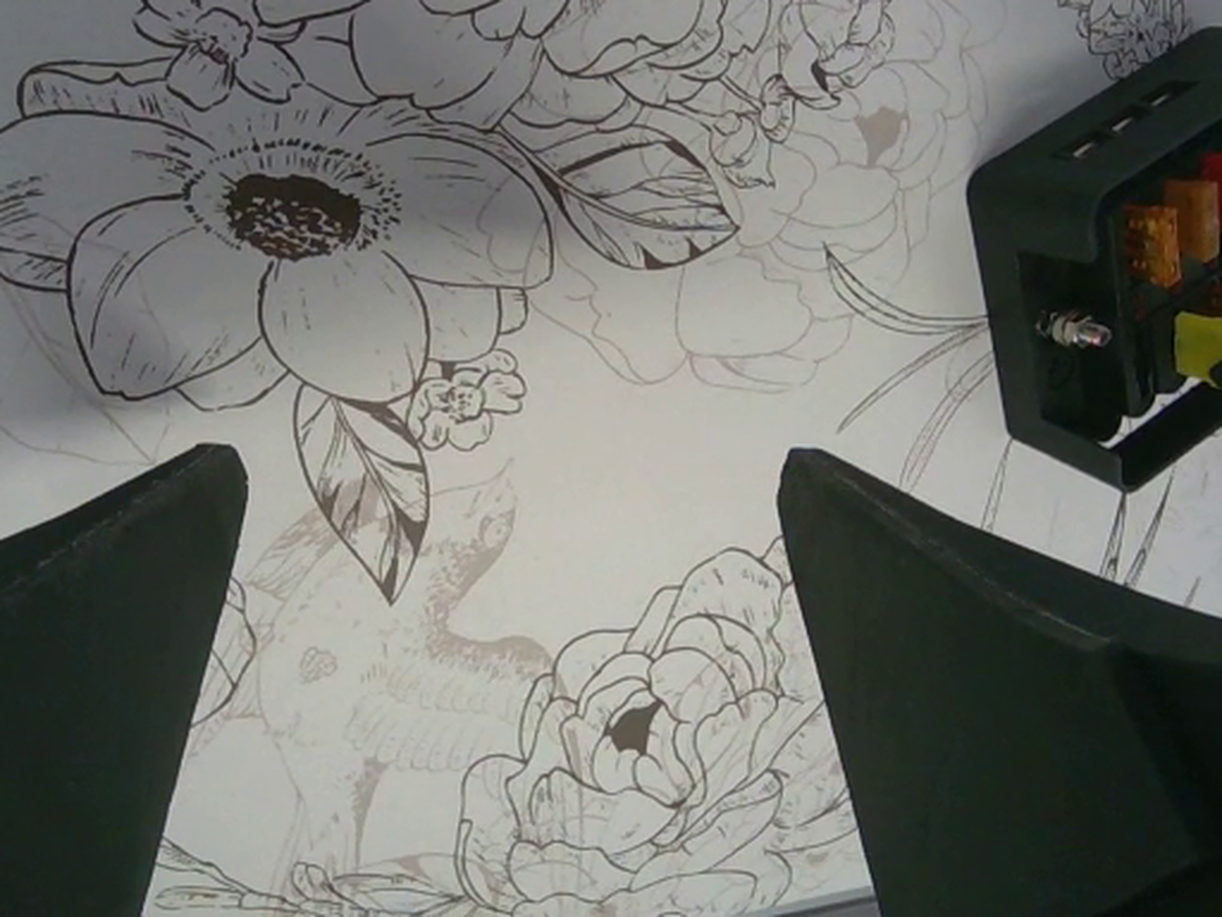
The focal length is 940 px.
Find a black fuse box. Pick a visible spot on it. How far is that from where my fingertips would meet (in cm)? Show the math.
Where the fingertips would meet: at (477, 464), depth ≈ 15.0 cm
Black fuse box: at (1127, 223), depth ≈ 20.7 cm
Ahead = object depth - fingertip depth = 20.7 - 15.0 = 5.7 cm
Right of the fingertips ≈ 14.3 cm
Down from the fingertips ≈ -4.7 cm
Total distance = sqrt(ahead^2 + right^2 + down^2) = sqrt(5.7^2 + 14.3^2 + (-4.7)^2) = 16.1 cm
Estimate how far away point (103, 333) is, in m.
0.156
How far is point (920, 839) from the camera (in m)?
0.096
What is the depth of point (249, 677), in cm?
18.7
